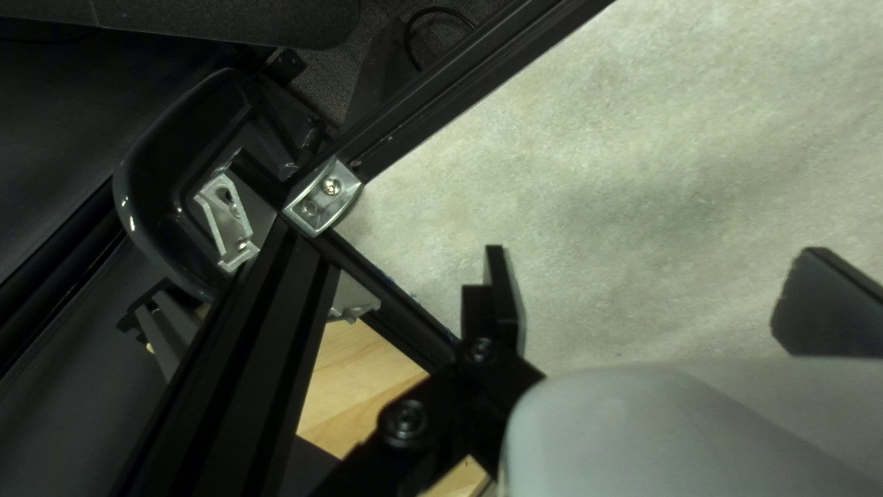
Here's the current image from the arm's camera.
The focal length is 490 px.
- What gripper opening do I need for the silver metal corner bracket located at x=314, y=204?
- Looks like 23 mm.
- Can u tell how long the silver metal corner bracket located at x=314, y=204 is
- That's around 35 mm.
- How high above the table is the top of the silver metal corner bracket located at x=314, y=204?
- It reaches 18 mm.
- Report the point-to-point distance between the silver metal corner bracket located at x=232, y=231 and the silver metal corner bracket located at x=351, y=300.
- I get 62 mm.
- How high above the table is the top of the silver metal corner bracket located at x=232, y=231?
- Its top is 48 mm up.
